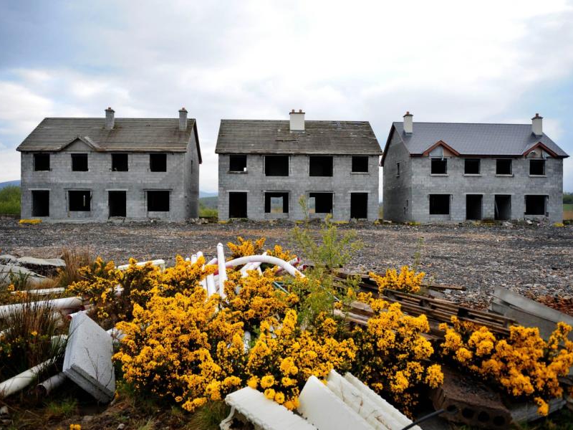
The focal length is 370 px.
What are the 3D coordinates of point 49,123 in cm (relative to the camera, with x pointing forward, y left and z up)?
(2916, 1892, 727)

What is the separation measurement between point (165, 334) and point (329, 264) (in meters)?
1.71

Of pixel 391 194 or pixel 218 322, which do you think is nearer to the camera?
pixel 218 322

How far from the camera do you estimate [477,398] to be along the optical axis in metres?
2.74

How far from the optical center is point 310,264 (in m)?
7.97

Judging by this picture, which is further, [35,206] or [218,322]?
[35,206]

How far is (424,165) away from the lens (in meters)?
28.3

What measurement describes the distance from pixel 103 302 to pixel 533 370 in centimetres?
425

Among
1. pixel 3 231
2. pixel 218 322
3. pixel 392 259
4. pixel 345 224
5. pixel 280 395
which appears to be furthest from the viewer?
pixel 345 224

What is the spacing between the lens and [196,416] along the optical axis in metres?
2.79

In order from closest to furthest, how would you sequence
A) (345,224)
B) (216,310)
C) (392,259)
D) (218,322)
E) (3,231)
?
(218,322) → (216,310) → (392,259) → (3,231) → (345,224)

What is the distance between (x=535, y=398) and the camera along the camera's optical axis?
2.65 metres

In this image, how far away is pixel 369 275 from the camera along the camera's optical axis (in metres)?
5.50

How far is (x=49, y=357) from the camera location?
338 cm

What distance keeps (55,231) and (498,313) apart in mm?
19730

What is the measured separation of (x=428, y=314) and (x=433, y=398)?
114 cm

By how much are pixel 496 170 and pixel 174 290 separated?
100 feet

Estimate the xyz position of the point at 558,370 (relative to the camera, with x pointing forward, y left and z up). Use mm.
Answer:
(2719, -1991, -1137)

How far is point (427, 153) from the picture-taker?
28062 mm

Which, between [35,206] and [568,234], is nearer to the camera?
[568,234]

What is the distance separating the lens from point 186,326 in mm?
3239

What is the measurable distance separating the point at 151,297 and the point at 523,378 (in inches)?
137

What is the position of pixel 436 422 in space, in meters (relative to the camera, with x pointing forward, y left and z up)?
(2.79, -1.13, -1.56)
